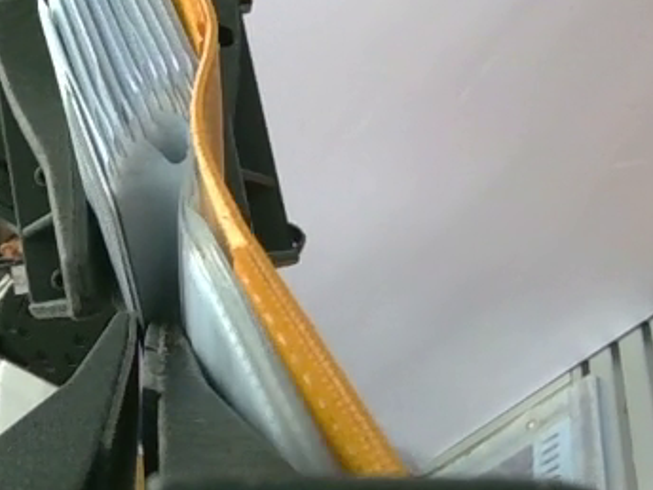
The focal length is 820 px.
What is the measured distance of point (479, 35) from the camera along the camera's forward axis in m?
0.590

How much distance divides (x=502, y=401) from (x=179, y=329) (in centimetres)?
67.1

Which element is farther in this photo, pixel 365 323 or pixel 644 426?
pixel 365 323

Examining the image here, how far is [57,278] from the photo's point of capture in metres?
0.216

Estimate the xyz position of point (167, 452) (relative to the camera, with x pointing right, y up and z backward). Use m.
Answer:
(-0.017, -0.022, -0.084)

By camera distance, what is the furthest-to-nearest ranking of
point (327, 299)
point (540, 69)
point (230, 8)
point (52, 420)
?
point (327, 299) → point (540, 69) → point (230, 8) → point (52, 420)

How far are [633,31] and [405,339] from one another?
0.314 meters

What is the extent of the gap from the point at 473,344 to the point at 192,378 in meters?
0.649

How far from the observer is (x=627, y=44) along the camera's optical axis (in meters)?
0.576

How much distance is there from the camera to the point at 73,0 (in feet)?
0.470

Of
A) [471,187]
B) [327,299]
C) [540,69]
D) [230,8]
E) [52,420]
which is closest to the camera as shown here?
[52,420]

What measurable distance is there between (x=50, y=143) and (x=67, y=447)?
11.3 centimetres

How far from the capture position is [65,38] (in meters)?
0.141

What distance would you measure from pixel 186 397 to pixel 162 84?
5.7 centimetres

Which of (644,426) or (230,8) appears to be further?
(644,426)

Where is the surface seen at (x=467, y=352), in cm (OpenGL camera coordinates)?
(11.9, -9.3, -74.5)

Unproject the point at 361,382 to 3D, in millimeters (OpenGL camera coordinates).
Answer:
(30, -129, -789)

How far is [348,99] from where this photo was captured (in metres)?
0.635

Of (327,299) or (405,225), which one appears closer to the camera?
(405,225)

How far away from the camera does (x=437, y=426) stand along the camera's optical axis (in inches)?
31.43

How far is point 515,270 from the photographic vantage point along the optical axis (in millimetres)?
689

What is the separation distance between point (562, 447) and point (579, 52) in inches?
11.69

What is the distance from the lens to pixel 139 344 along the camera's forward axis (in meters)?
0.126
